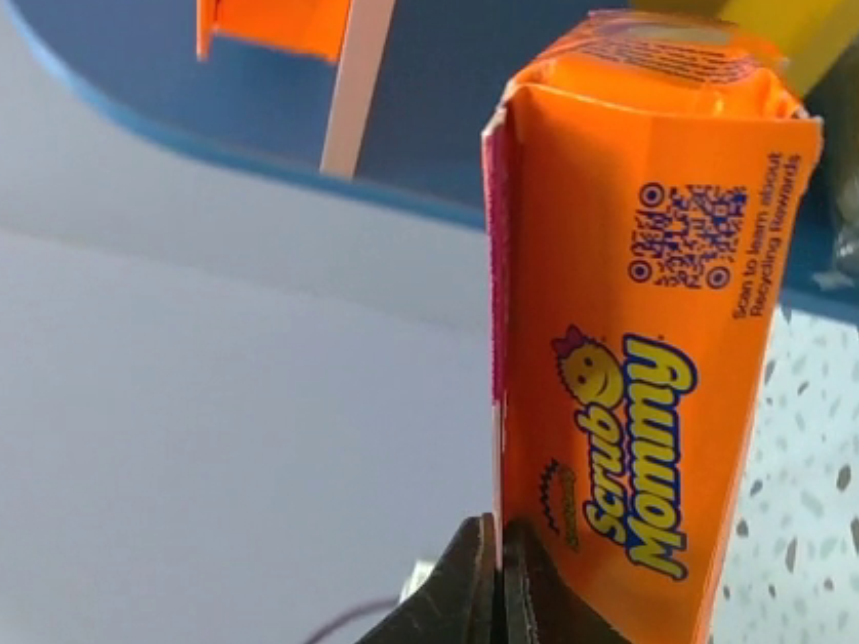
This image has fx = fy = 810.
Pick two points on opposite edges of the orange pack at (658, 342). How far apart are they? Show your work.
Actual span ~ 3.8 cm
Edge pixels: (493, 304), (761, 366)
Apparent span = sqrt((761 - 493)**2 + (366 - 304)**2) = 275 px
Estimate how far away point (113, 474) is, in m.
0.793
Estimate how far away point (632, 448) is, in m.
0.123
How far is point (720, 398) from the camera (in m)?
0.115
